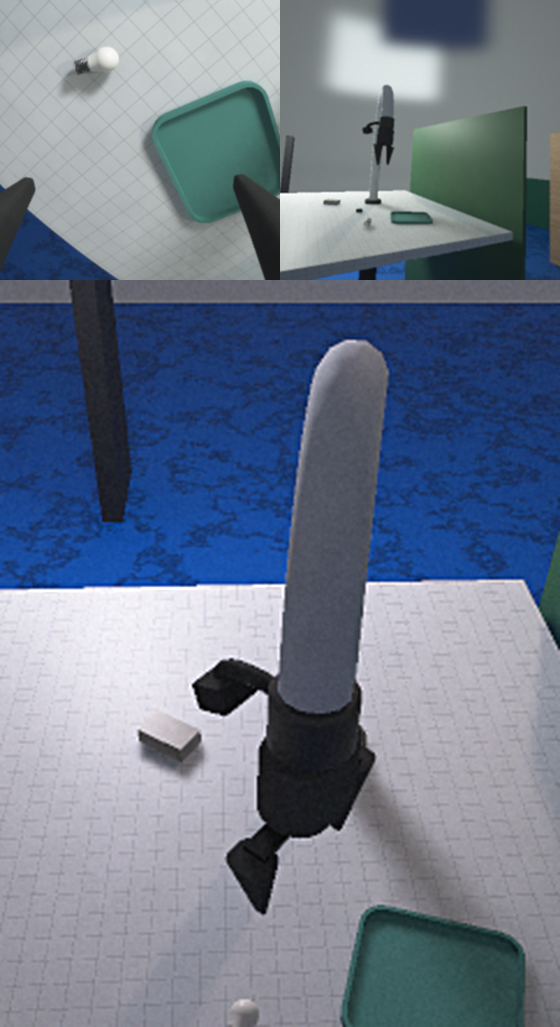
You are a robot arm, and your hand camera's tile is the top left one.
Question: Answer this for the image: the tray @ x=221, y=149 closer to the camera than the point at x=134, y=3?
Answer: no

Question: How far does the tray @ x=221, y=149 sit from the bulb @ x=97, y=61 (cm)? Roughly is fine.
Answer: About 18 centimetres.

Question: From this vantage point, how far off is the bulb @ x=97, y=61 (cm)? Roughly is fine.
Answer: I'd estimate 31 centimetres.

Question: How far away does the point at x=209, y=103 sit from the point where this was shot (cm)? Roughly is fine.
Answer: 35 centimetres or so.

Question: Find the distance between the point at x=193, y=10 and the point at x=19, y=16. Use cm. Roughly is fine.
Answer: Around 20 centimetres, point to point.

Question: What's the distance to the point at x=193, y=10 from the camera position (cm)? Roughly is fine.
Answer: About 31 centimetres.

